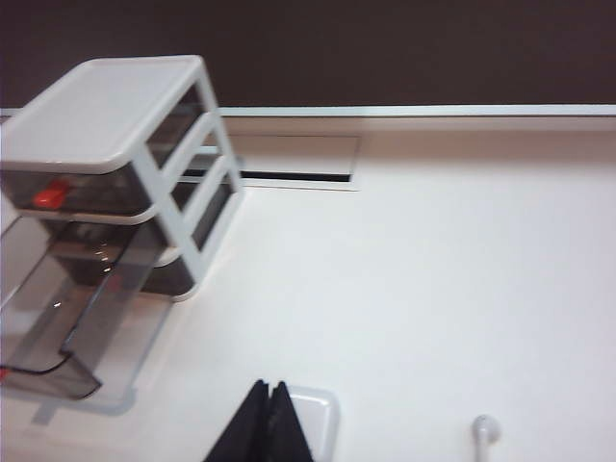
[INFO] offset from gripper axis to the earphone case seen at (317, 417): right 1 cm, down 19 cm
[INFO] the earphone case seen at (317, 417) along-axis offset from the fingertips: 13 cm
